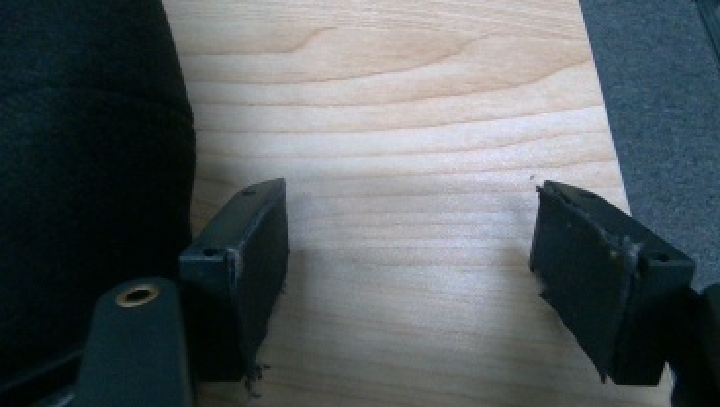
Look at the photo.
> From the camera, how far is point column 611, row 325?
about 7 centimetres
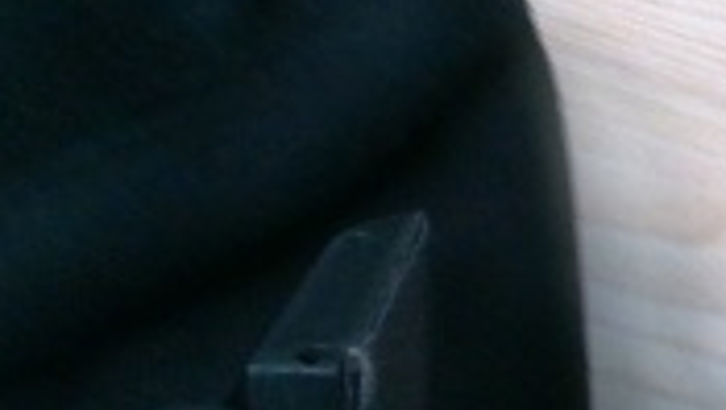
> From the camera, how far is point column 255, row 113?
about 18 centimetres
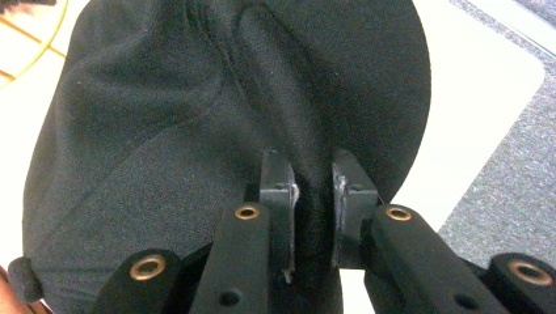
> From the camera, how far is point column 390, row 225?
about 7 centimetres
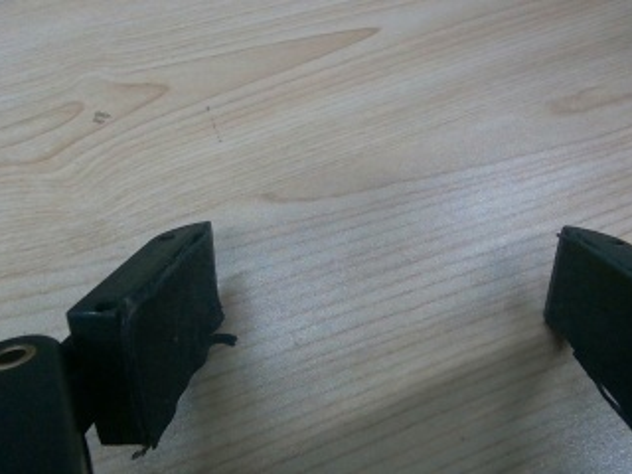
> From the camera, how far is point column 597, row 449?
about 11 centimetres
